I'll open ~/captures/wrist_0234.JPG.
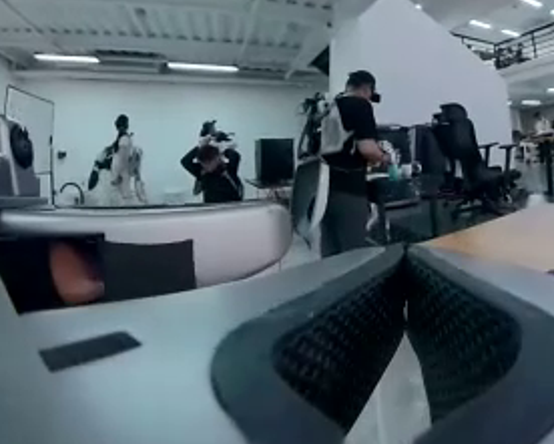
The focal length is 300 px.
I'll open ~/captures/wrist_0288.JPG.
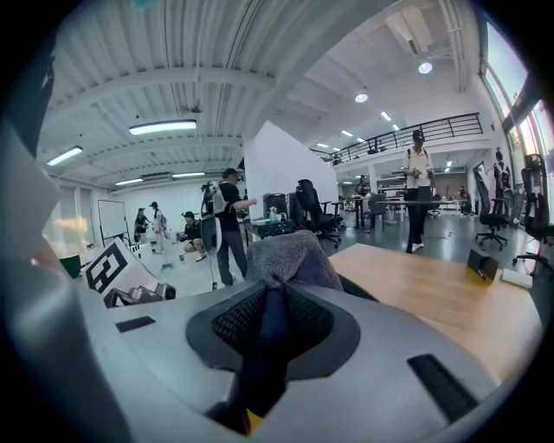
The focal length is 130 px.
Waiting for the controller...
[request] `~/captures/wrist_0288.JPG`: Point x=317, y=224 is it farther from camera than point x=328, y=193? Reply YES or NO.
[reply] NO.
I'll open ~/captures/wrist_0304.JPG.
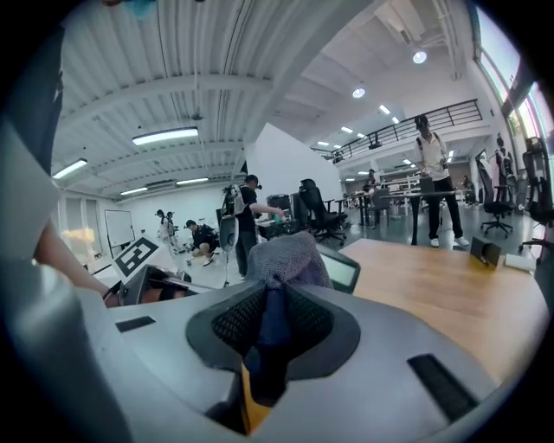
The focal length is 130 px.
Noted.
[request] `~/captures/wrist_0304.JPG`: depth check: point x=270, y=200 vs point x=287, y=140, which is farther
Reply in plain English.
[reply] The farther one is point x=287, y=140.
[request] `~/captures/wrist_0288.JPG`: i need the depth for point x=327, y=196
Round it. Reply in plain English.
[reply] The camera is 4.6 metres from point x=327, y=196.
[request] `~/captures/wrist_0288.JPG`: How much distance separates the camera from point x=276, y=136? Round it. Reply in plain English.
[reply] That's 3.5 metres.
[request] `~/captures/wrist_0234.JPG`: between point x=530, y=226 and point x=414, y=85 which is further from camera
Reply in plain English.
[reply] Farther: point x=414, y=85
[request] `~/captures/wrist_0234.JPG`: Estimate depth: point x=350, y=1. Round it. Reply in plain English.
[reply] It's roughly 2.7 metres from the lens.
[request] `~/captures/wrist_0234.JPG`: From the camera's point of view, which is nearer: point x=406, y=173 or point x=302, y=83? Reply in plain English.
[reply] Point x=406, y=173 is nearer the lens.
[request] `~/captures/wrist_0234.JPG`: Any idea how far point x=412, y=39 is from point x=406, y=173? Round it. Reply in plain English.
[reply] 2.9 metres or so.
